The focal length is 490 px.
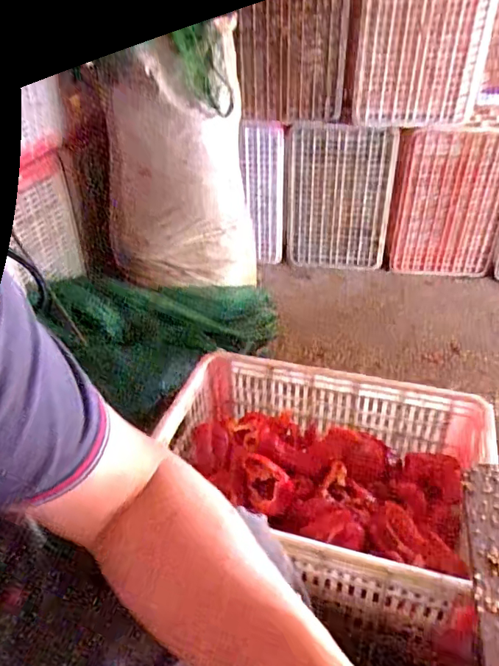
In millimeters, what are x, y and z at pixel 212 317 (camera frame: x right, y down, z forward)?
(-106, -45, 1397)

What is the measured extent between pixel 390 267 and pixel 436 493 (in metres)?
1.051

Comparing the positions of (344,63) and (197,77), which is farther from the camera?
(344,63)

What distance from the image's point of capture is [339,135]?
1.423 meters

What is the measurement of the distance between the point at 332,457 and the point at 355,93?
3.391 ft

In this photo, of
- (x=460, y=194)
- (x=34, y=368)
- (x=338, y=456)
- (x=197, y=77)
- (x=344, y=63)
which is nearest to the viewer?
(x=34, y=368)

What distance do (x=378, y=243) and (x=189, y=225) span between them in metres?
0.673

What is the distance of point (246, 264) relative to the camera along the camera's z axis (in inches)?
56.24

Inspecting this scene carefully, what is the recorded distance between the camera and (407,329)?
1678mm

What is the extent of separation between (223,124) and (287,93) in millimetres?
366

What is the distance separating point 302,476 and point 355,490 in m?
0.095

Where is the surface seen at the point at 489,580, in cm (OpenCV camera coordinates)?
(25.3, 26.1, 51.4)

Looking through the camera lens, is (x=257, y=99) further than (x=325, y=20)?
Yes

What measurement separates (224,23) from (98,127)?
411 mm

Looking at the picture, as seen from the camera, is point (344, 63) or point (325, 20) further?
point (344, 63)

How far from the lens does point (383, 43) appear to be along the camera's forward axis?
1.195 meters

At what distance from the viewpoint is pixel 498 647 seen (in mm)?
463

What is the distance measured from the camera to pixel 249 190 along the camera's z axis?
1.621 metres

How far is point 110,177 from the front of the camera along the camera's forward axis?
4.378ft

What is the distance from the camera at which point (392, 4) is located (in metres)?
0.994

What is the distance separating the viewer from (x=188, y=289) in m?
1.435

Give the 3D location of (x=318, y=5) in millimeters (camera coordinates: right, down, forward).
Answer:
(158, -753, 1123)

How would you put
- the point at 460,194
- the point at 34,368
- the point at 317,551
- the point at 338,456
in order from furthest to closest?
the point at 460,194 → the point at 338,456 → the point at 317,551 → the point at 34,368
